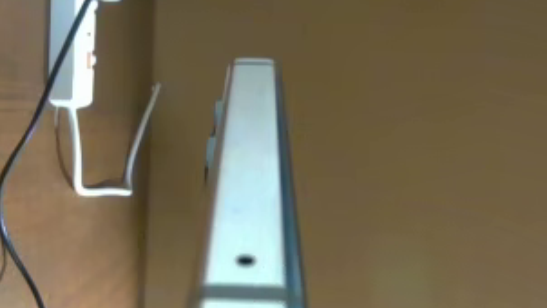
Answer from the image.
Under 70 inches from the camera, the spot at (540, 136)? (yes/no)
Yes.
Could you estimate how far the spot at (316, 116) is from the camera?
37.0 inches.
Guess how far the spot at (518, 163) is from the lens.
36.5 inches.
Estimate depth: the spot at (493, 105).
36.5 inches.
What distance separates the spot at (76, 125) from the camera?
23.3 inches.
